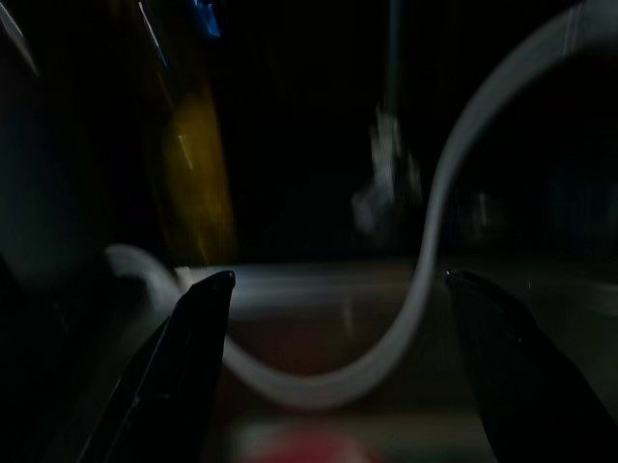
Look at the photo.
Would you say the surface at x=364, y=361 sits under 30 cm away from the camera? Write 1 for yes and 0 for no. 0
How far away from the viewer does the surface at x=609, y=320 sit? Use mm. 356 mm
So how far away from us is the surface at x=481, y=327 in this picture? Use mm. 87 mm
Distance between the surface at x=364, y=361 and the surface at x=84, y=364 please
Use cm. 25.1 cm
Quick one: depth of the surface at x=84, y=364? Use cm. 30.8 cm
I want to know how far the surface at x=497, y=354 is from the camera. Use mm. 80 mm
